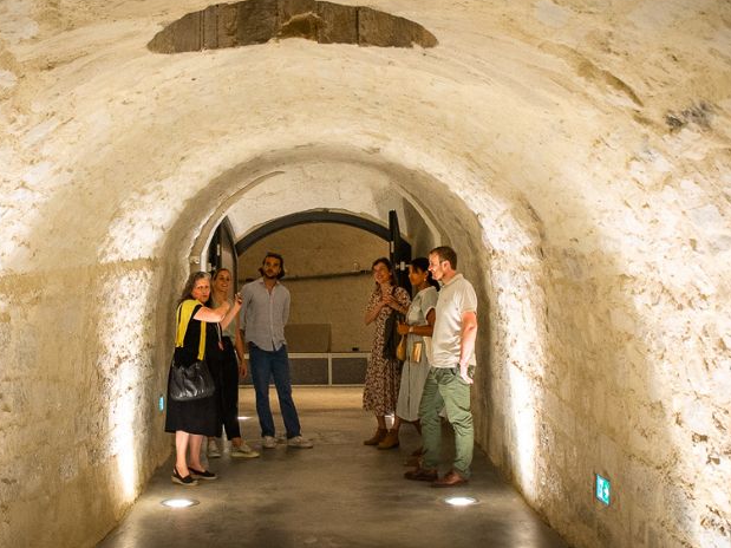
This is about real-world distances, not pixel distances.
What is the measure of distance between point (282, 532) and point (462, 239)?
3171mm

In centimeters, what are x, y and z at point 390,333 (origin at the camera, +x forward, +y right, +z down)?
(852, 21, 51)

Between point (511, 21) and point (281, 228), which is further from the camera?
point (281, 228)

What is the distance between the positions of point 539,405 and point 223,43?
3.60 meters

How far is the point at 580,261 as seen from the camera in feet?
16.1

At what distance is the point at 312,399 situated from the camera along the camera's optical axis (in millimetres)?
12613

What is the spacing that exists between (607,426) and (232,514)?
264 centimetres

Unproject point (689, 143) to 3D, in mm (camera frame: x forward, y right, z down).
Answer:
(3006, 989, -404)

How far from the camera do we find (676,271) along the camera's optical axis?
3676 mm

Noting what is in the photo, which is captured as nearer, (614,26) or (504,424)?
(614,26)

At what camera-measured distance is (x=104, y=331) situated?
5.85 meters

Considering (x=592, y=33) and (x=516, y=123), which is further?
(x=516, y=123)

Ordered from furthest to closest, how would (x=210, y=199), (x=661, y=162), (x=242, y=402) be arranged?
(x=242, y=402)
(x=210, y=199)
(x=661, y=162)

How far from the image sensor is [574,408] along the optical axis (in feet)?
17.7

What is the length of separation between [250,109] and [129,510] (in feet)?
9.23

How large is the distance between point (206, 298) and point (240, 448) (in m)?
2.12

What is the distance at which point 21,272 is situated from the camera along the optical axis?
4260 millimetres

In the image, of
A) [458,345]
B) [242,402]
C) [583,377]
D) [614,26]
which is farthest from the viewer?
[242,402]

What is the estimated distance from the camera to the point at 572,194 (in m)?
4.47

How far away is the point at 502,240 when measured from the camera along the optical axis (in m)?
6.57

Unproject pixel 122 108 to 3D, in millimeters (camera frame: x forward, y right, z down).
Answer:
(4084, -1043, -712)

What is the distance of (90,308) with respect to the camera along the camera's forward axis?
5.52 meters

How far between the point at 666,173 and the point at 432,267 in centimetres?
362
